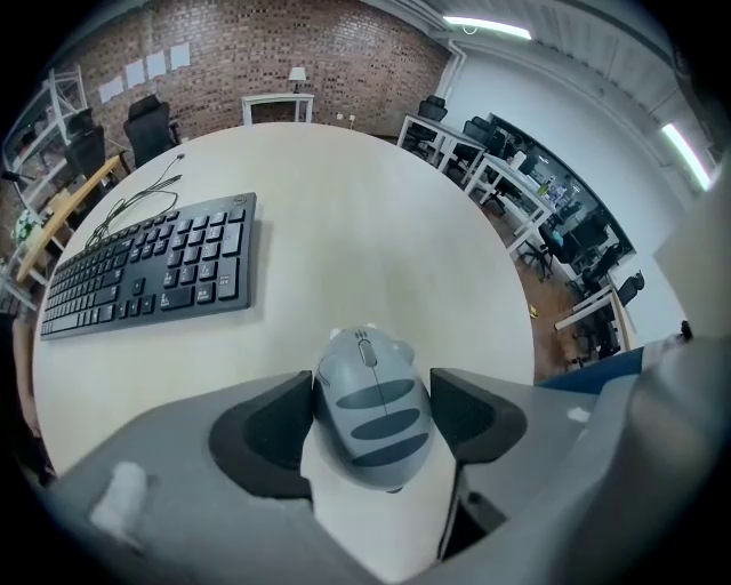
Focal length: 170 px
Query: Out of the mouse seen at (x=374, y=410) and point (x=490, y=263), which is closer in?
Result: The mouse seen at (x=374, y=410).
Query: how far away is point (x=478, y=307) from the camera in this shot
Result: 18 cm.
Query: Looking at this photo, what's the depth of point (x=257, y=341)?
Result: 11 cm.
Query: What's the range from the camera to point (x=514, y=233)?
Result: 206 cm.
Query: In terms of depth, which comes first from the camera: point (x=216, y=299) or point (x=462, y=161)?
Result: Point (x=216, y=299).
